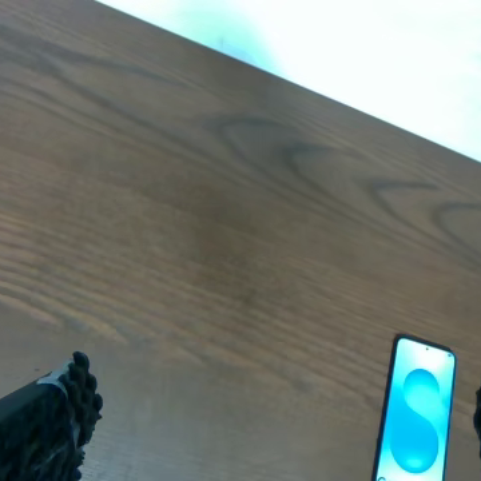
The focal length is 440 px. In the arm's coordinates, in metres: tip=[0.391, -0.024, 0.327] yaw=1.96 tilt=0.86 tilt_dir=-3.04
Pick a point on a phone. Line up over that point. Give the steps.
Phone: at (422, 368)
Where the gripper would land: (175, 401)
Gap right in the picture ≈ 0.258 m
Gap up in the picture ≈ 0.035 m
Picture right, in the arm's axes = (cos(yaw), sin(yaw)) = (cos(1.96), sin(1.96)) = (-0.379, 0.925)
Picture up, in the arm's axes = (-sin(yaw), cos(yaw)) = (-0.925, -0.379)
Move = gap right × picture right + gap up × picture up = 0.258 × (-0.379, 0.925) + 0.035 × (-0.925, -0.379) = (-0.130, 0.225) m
Target = tip + move = (0.391, -0.024) + (-0.130, 0.225) = (0.261, 0.201) m
Distance to move = √((-0.130)² + 0.225²) = 0.260 m
Already lined up (within 0.02 m)? 0.260 ≥ 0.02, so no
